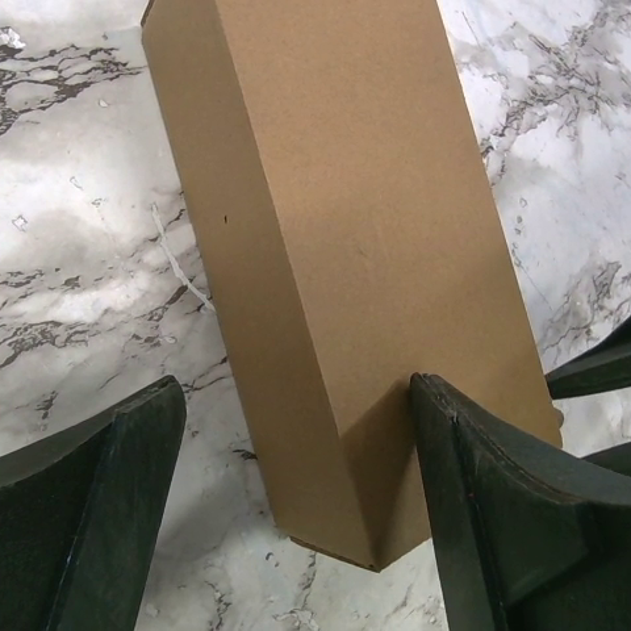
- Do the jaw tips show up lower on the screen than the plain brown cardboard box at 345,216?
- Yes
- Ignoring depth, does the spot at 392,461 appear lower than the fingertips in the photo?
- Yes
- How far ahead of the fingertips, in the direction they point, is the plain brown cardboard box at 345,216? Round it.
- 3 cm
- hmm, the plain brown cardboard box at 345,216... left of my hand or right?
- Right
